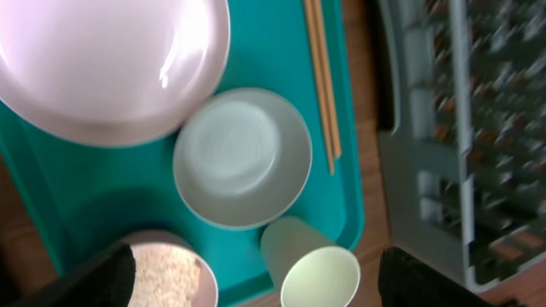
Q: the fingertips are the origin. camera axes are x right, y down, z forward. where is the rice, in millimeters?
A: (-85, 76, 204)
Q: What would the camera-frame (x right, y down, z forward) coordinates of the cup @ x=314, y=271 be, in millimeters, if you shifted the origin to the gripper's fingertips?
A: (53, 80, 194)
